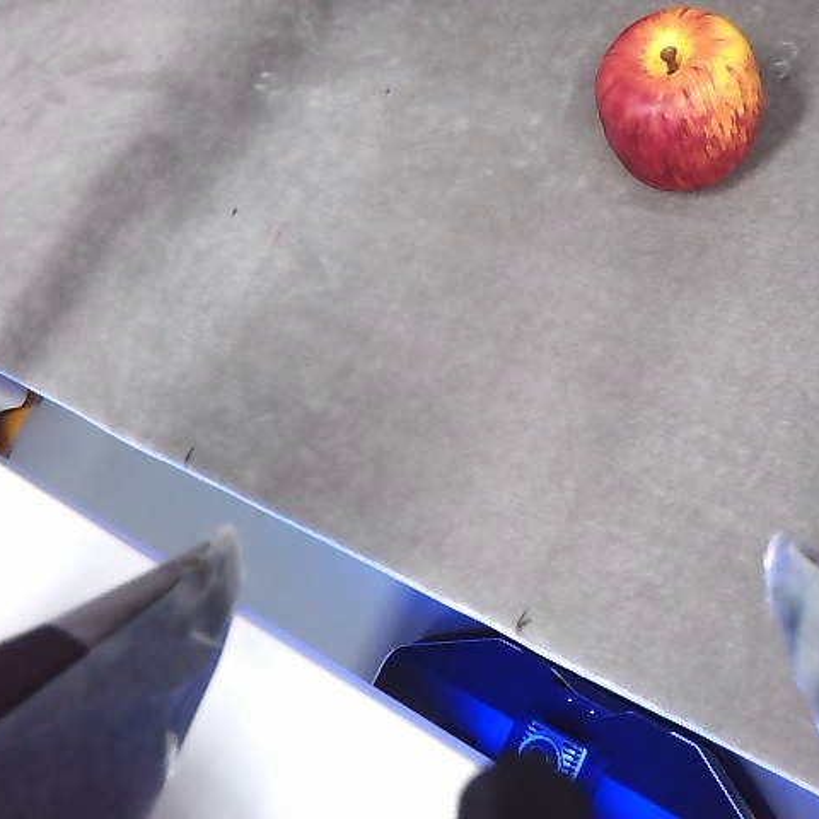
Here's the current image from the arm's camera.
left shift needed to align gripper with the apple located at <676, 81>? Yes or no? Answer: No
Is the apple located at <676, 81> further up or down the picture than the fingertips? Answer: Up
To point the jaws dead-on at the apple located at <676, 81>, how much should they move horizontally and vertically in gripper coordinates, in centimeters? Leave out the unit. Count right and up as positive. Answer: [7, 8]
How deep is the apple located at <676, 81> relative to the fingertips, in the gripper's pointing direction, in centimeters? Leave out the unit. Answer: 24
